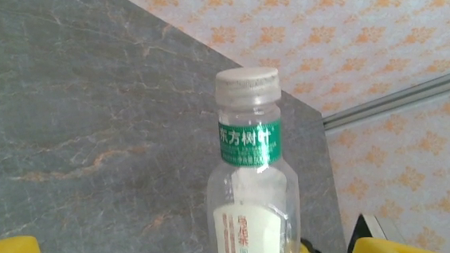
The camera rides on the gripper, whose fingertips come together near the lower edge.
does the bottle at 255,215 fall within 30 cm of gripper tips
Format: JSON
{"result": true}
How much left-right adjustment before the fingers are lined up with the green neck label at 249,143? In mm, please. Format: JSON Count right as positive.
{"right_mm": 33}
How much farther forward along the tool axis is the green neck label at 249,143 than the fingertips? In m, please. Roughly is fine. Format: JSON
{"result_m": 0.10}
